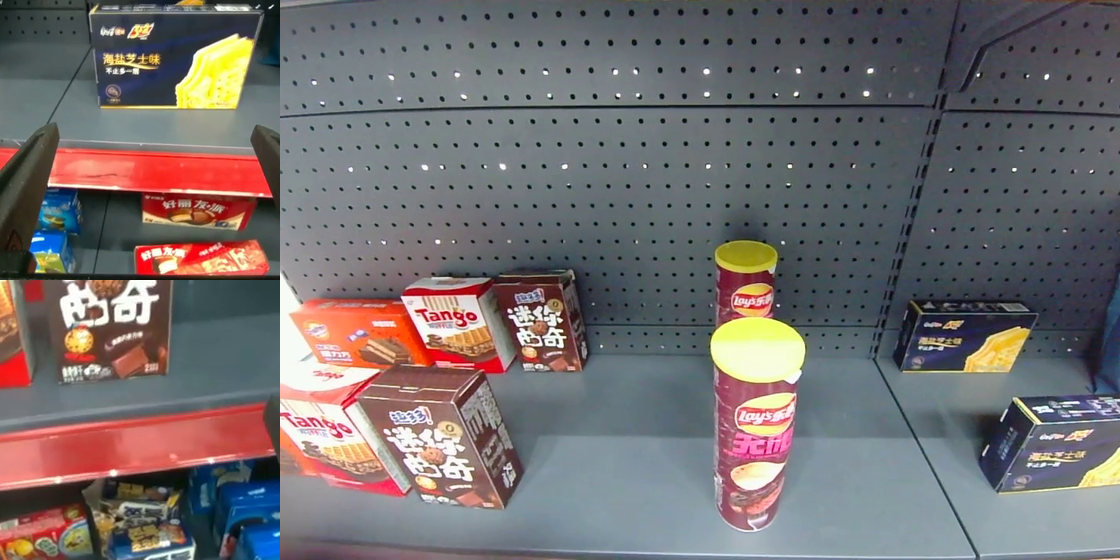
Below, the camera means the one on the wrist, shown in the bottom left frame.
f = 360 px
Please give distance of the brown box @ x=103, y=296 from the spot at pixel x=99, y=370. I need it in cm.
6.0 centimetres
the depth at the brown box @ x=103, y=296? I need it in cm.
25.2 centimetres
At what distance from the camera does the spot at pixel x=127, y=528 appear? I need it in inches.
18.9 inches
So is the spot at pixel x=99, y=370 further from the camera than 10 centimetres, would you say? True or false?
true
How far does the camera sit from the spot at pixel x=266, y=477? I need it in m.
0.601 metres
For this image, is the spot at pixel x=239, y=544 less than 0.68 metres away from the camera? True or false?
true
